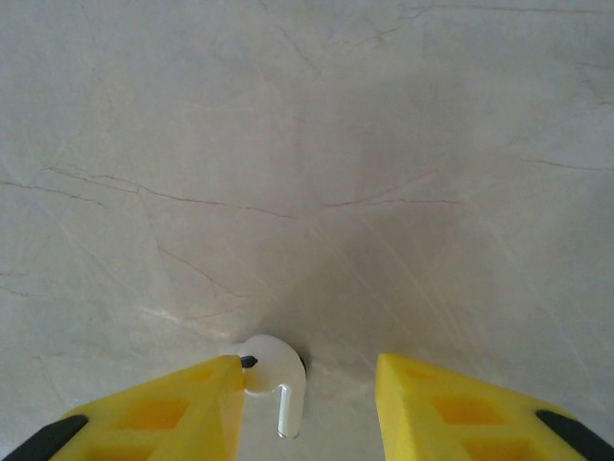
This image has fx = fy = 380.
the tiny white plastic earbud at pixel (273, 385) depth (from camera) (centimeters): 9.9
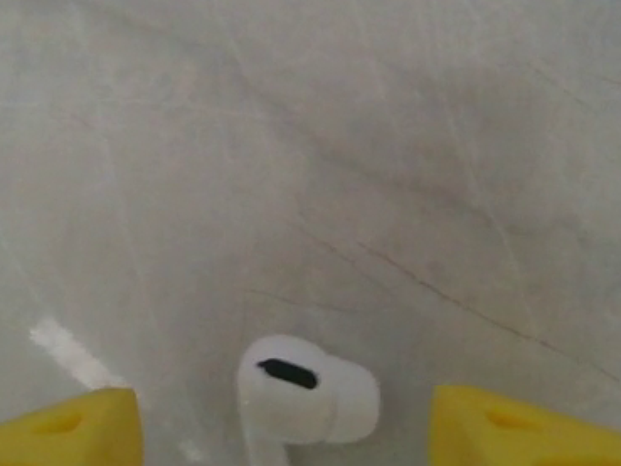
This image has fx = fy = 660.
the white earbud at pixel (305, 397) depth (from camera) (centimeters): 10.5
